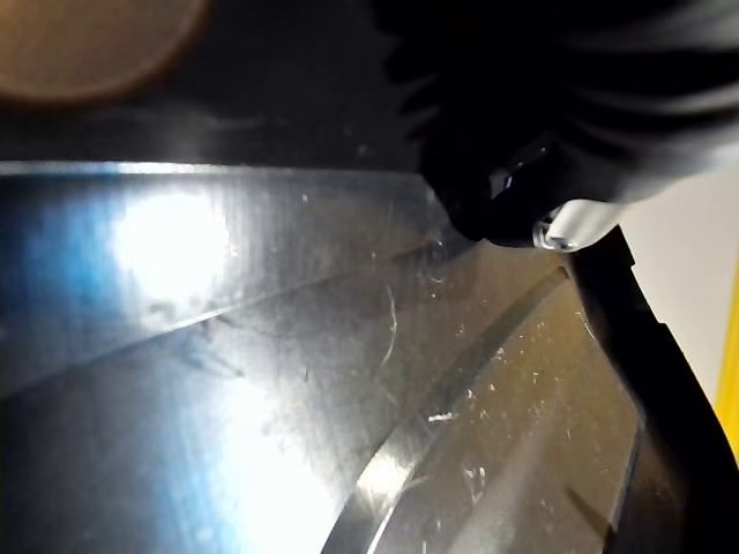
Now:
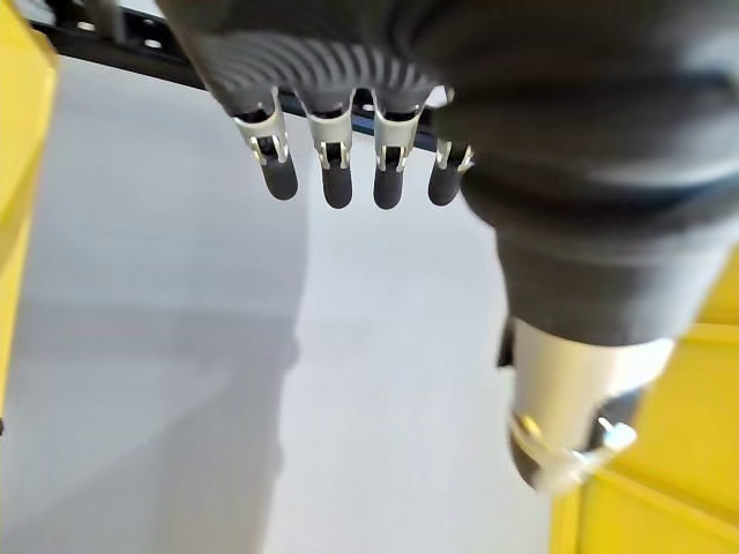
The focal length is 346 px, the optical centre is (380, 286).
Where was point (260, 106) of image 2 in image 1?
moved
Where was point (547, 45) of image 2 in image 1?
on the gripper
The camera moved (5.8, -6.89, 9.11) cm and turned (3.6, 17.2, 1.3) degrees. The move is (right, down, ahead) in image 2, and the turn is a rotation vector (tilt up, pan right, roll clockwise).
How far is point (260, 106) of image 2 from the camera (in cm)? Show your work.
Same point in image 1: it moved, so can't triangulate
Depth by eye: about 13.6 cm
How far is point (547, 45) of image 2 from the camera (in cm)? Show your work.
Same point in image 1: it moves with the camera, so can't triangulate
Depth by eye: about 6.5 cm
